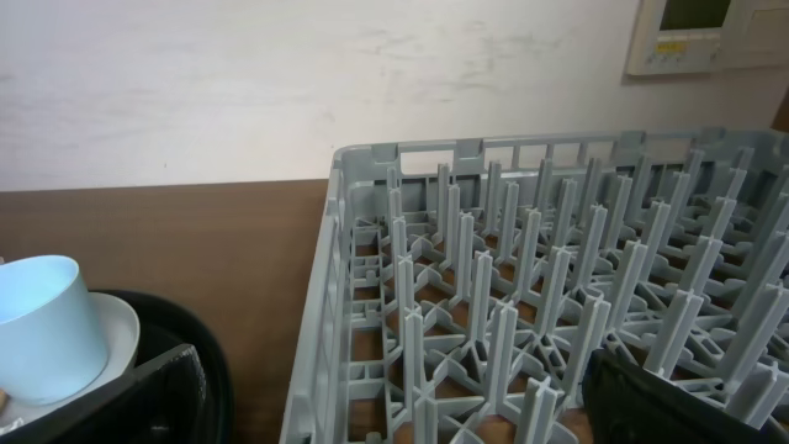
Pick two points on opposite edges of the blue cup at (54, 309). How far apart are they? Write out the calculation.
True size: about 10.0 cm
Edges: (54, 255), (54, 401)
Apparent size = 401 - 255 = 146 px
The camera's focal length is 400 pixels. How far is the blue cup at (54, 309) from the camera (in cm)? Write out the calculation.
Depth = focal length * true size / apparent size = 400 * 10.0 / 146 = 27.4 cm
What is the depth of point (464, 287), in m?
0.348
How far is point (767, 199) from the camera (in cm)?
43.8
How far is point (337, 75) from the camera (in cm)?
55.7
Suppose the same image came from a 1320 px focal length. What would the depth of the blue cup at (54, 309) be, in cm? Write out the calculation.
Depth = focal length * true size / apparent size = 1320 * 10.0 / 146 = 90.4 cm
